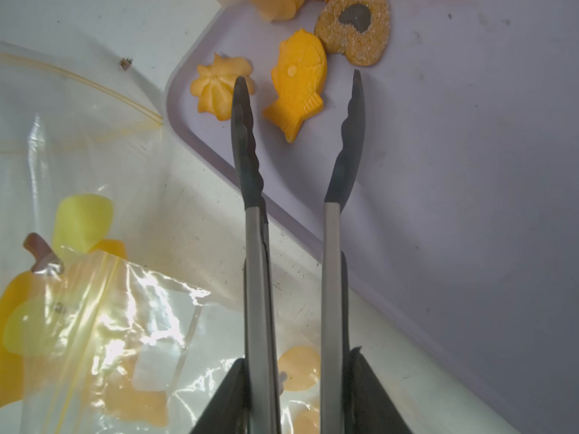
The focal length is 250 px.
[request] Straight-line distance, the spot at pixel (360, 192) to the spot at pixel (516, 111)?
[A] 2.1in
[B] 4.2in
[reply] [B]
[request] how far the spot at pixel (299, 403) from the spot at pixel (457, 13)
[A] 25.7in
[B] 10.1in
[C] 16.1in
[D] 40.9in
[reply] [B]
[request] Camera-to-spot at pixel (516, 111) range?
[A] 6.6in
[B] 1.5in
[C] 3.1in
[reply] [A]
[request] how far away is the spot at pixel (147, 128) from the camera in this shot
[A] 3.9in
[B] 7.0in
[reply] [B]
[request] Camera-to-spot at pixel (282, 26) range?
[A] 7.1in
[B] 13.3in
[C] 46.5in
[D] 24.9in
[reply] [A]
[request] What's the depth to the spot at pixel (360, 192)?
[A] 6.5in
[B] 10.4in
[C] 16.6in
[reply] [A]
